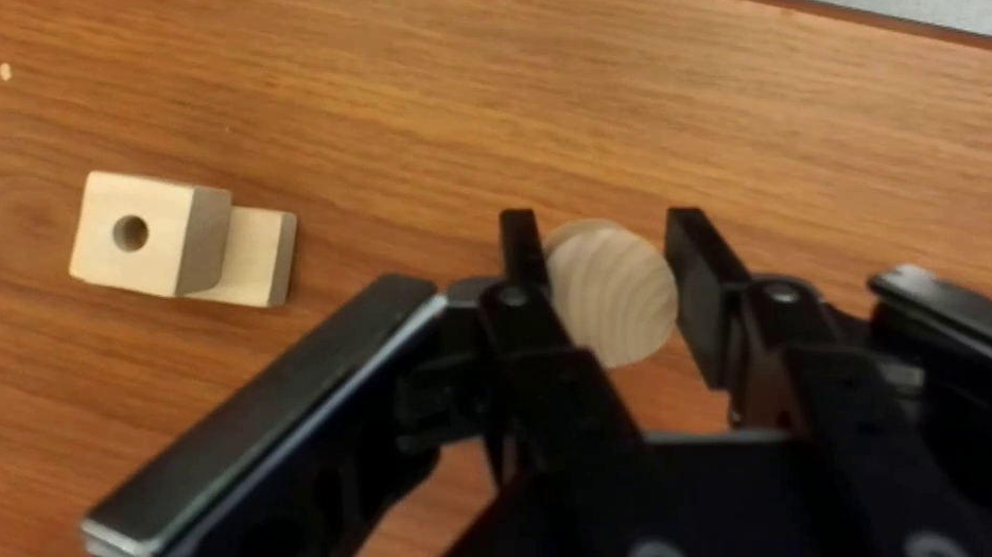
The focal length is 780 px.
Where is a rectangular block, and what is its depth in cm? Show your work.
Location: (153, 229)
Endpoints: (79, 224), (225, 248)
Span in pixels = sqrt((225 - 79)**2 + (248 - 224)**2) = 148 px
Real span ~ 4.2 cm
Depth = focal length * real span / span in pixels = 780 * 4.2 / 148 = 22.1 cm
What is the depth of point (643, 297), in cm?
16.5
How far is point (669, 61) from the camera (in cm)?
25.1
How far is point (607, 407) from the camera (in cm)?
9.2
